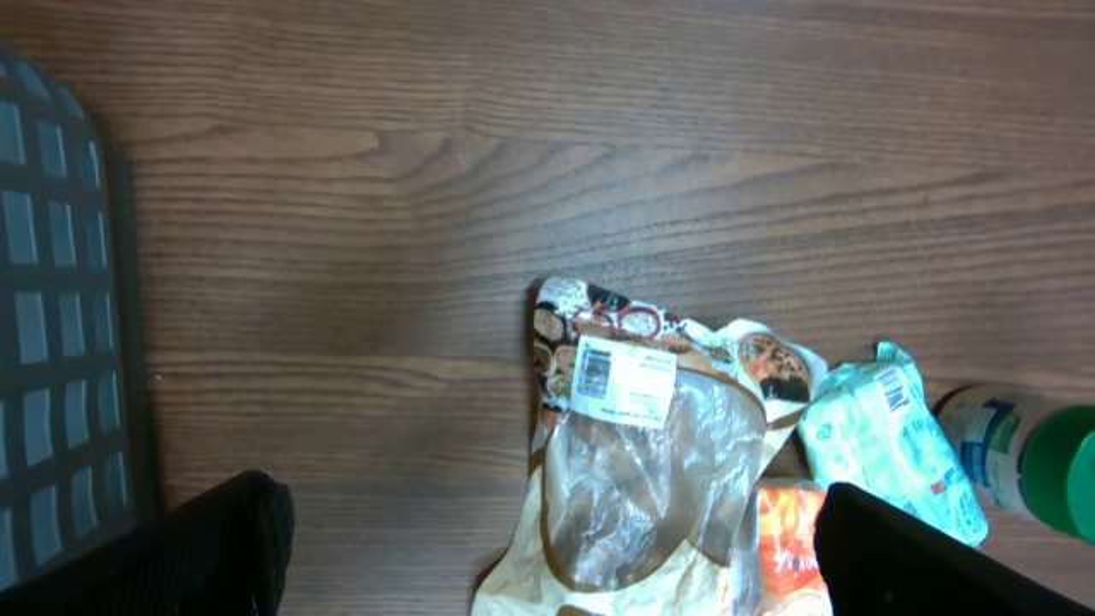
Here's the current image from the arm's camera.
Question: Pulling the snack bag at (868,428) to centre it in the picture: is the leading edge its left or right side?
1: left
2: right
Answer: 1

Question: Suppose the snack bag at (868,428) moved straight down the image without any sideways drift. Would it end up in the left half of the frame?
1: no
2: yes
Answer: 1

